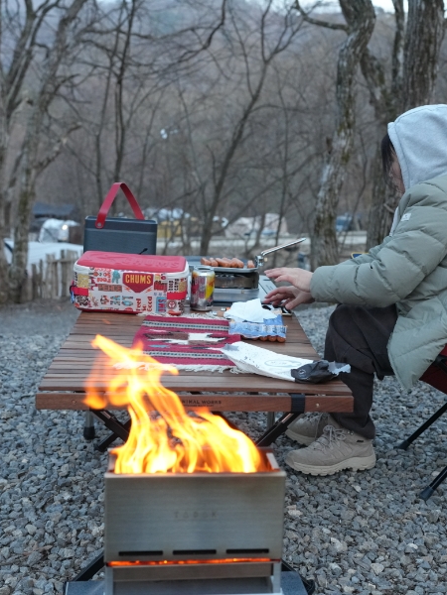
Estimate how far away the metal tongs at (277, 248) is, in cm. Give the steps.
Edges: (256, 266), (307, 237)
Real size ≈ 28.0 cm
Size in the image = sqrt((307 - 256)^2 + (266 - 237)^2) = 59 px
Focal length ≈ 700 px
Distance = focal length * real size / size in the image = 700 * 28.0 / 59 = 332.2 cm
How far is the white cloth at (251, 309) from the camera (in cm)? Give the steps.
Edges: (224, 314), (278, 314)
Real size ≈ 21.7 cm
Size in the image = 278 - 224 = 54 px
Distance = focal length * real size / size in the image = 700 * 21.7 / 54 = 281.3 cm
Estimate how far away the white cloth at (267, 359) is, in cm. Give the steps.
Edges: (222, 347), (298, 367)
Real size ≈ 24.3 cm
Size in the image = sqrt((298 - 222)^2 + (367 - 347)^2) = 79 px
Distance = focal length * real size / size in the image = 700 * 24.3 / 79 = 215.3 cm
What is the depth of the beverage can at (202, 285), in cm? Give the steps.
Edges: (204, 265), (202, 310)
Real size ≈ 19.4 cm
Size in the image = sqrt((204 - 202)^2 + (310 - 265)^2) = 45 px
Distance = focal length * real size / size in the image = 700 * 19.4 / 45 = 301.8 cm
